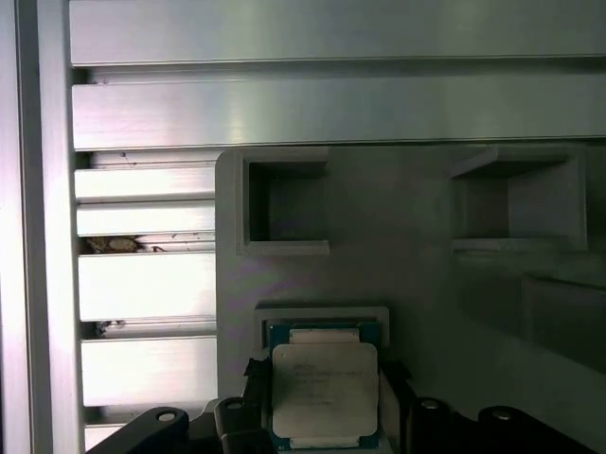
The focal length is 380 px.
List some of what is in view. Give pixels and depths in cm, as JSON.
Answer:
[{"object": "cpu", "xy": [325, 388], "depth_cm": 14.4}, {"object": "grey fixture", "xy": [418, 285], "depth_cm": 17.1}]

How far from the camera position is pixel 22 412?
171 millimetres

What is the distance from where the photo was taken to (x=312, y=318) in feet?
0.522

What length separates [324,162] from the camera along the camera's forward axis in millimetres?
134

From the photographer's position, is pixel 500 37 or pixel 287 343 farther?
pixel 500 37

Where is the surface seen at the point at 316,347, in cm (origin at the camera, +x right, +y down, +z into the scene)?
(0.5, 4.5, 14.4)

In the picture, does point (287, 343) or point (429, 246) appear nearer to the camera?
point (287, 343)

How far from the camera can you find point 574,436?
0.573 feet

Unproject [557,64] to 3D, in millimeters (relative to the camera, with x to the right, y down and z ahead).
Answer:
(124, -81, 180)

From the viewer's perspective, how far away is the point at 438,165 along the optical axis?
0.562 ft

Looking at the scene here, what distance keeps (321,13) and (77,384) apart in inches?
8.22

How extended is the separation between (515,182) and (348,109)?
0.082 metres

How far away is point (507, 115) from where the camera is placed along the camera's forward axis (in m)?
0.178

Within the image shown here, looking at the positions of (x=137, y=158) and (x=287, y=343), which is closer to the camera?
(x=287, y=343)

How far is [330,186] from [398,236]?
0.125ft

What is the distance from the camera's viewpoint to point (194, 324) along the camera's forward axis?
17.5 centimetres

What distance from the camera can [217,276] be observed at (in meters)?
0.169

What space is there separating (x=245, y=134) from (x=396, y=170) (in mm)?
72
